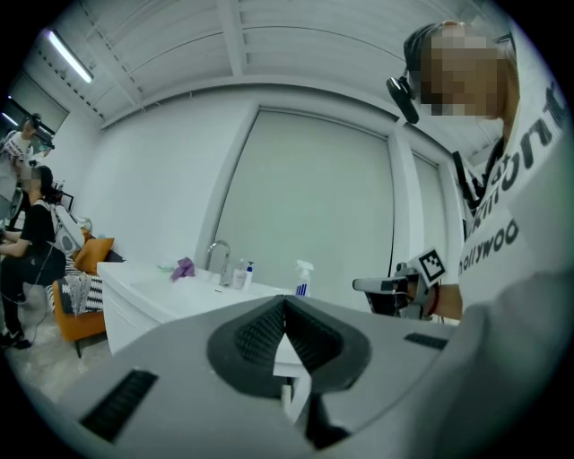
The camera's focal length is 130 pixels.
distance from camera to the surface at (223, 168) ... 36.7 inches
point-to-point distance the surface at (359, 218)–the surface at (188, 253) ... 52.1 inches
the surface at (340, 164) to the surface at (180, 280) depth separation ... 19.5 inches
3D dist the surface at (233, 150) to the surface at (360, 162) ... 46.3 inches
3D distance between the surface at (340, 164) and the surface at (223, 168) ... 39.8 inches
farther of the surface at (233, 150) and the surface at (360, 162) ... The surface at (360, 162)
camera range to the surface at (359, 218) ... 41.6 inches
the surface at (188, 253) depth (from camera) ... 31.1 inches
